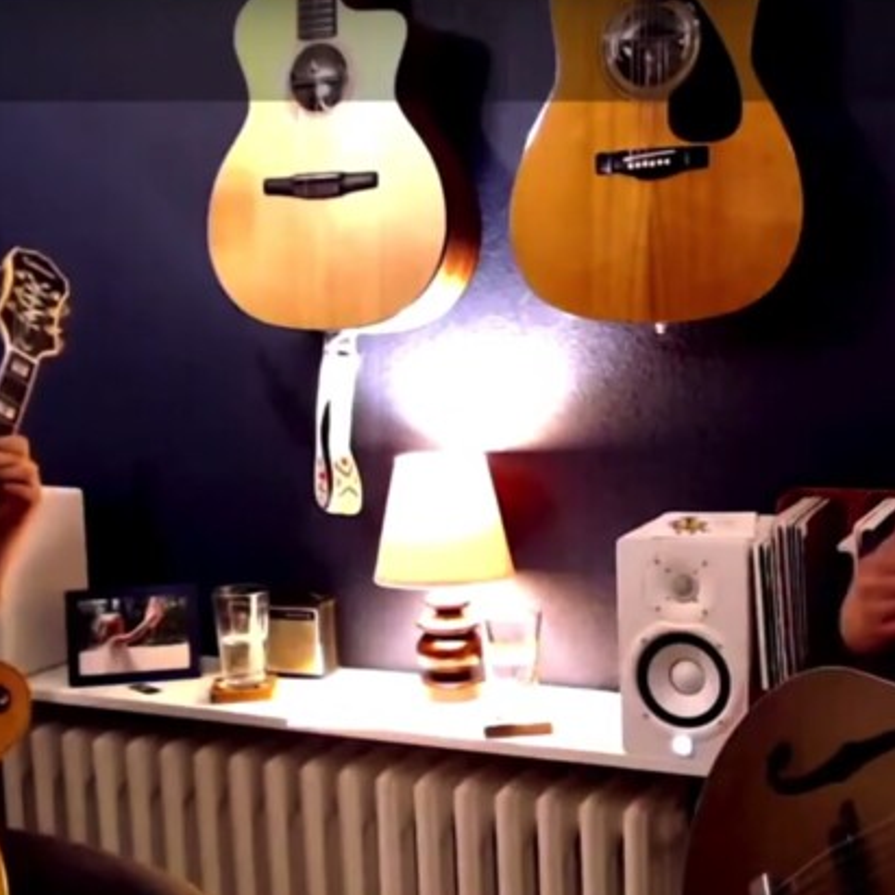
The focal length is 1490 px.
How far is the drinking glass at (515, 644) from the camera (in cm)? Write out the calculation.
Endpoints: (511, 603), (511, 687)
True span ≈ 11.9 cm
Span in pixels = 687 - 603 = 84 px
Distance from the camera = focal length × true span / span in pixels = 1490 × 11.9 / 84 = 211.1 cm
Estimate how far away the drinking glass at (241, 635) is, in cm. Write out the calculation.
Endpoints: (239, 584), (241, 699)
True span ≈ 17.0 cm
Span in pixels = √((241 - 239)² + (699 - 584)²) = 115 px
Distance from the camera = focal length × true span / span in pixels = 1490 × 17.0 / 115 = 220.3 cm
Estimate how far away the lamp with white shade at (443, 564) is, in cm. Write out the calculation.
Endpoints: (473, 450), (432, 699)
True span ≈ 34.5 cm
Span in pixels = √((473 - 432)² + (699 - 450)²) = 252 px
Distance from the camera = focal length × true span / span in pixels = 1490 × 34.5 / 252 = 204.0 cm
